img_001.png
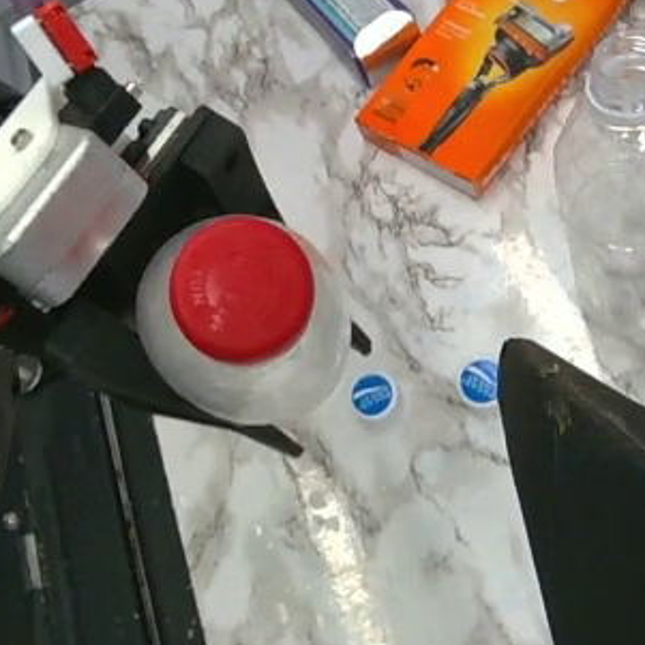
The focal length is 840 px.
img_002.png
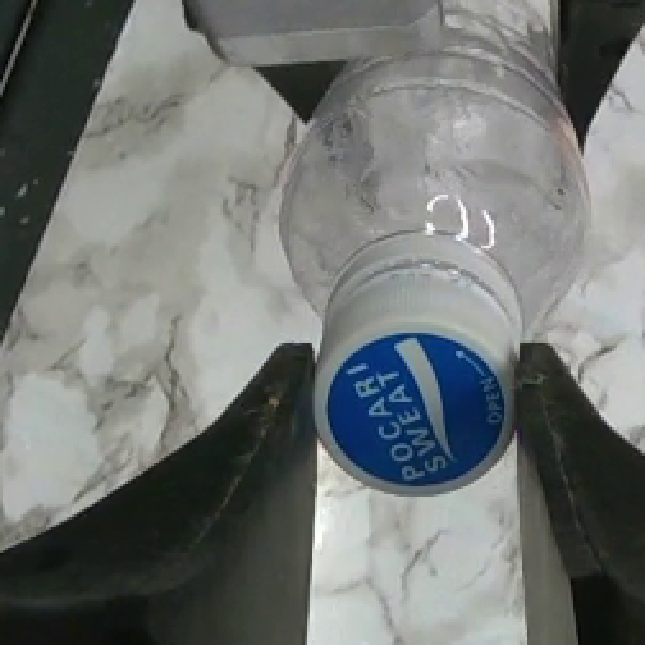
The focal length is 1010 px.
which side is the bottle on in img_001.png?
right
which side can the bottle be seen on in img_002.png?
right
